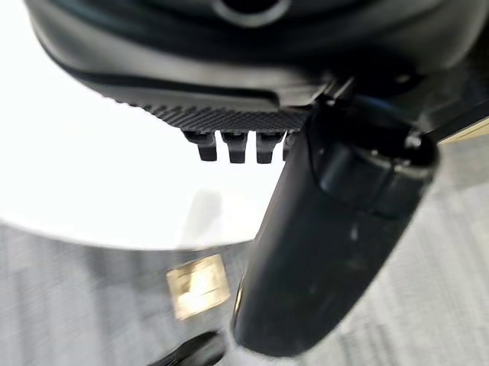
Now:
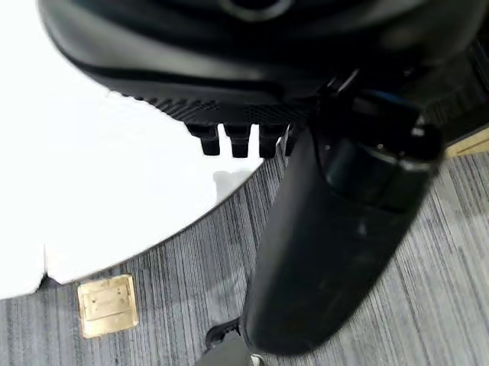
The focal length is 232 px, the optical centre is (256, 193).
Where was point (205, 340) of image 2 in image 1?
hidden
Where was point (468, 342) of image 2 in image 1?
out of view
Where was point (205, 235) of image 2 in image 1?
hidden
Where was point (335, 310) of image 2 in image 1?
on the gripper
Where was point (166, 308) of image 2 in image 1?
hidden
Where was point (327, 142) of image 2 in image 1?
on the gripper
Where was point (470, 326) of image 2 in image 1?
out of view
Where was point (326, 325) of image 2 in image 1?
on the gripper
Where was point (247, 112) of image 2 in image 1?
on the gripper
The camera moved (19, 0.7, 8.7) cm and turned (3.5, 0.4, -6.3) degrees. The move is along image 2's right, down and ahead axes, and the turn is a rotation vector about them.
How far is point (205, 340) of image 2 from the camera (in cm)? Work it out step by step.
In image 1: hidden, so can't triangulate
Depth by eye ~ 61.5 cm
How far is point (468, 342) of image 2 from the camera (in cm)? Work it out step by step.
In image 1: out of view, so can't triangulate
Depth by eye ~ 73.2 cm
